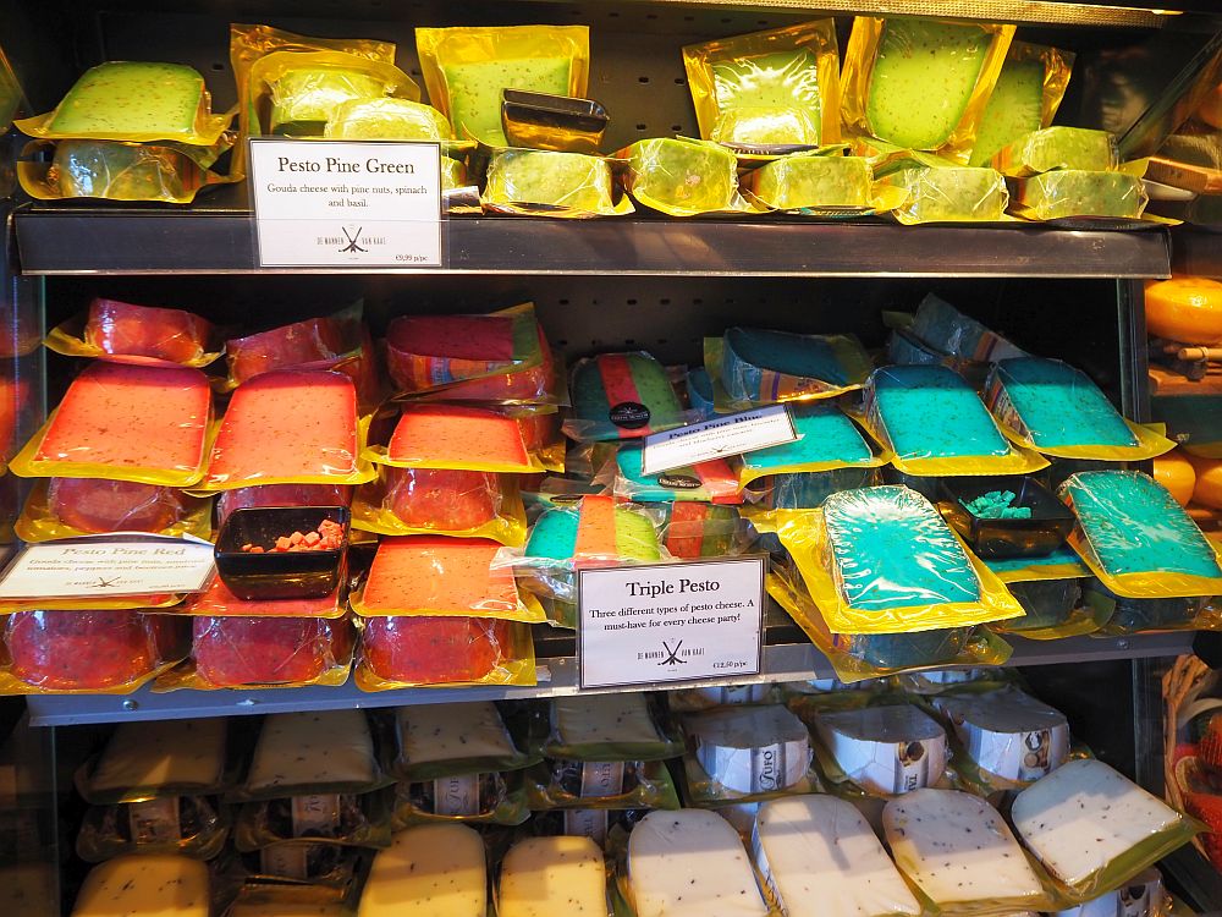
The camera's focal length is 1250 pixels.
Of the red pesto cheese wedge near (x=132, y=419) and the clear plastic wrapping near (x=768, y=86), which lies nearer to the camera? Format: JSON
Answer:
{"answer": "red pesto cheese wedge"}
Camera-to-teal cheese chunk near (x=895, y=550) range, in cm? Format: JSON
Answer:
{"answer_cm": 86}
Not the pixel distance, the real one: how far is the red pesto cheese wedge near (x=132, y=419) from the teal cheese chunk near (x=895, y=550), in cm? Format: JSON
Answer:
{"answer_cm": 52}
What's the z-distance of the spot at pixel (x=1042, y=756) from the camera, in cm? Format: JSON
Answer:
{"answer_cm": 102}
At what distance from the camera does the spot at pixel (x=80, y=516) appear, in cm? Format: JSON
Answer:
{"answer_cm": 82}
